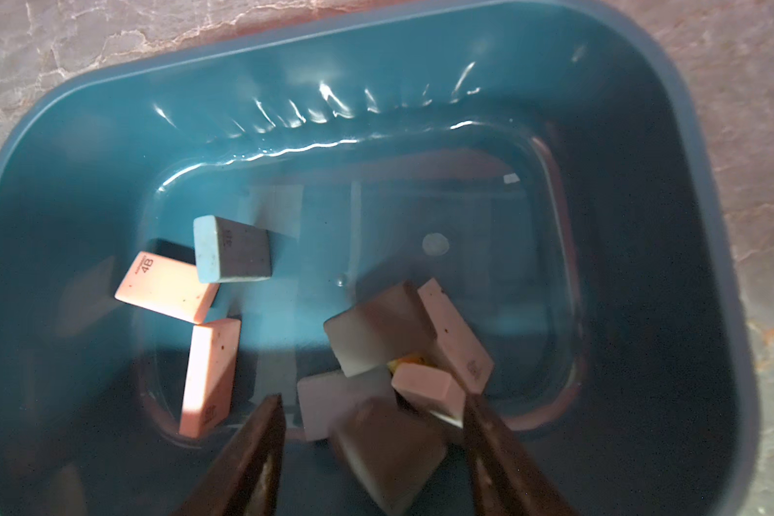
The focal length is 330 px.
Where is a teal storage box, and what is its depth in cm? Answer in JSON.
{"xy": [468, 140], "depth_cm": 16.3}
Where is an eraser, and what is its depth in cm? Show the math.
Position in the image: (161, 285)
Opposite edges: (126, 273), (213, 300)
Size in pixels = √((213 − 126)² + (300 − 273)²) = 91 px
True size ≈ 4.7 cm
Distance = focal length × true size ÷ size in pixels = 330 × 4.7 ÷ 91 = 17.0 cm
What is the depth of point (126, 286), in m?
0.165
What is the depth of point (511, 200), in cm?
15.8
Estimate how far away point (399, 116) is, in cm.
16.1
